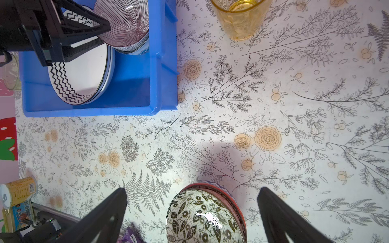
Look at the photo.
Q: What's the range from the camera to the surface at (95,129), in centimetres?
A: 37.5 centimetres
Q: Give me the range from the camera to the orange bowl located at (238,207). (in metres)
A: 0.191 metres
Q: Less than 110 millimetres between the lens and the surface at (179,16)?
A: no
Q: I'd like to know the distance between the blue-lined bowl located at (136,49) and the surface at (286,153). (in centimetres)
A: 30.2 centimetres
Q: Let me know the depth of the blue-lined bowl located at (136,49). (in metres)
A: 0.240 metres
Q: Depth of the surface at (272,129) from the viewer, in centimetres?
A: 22.8 centimetres
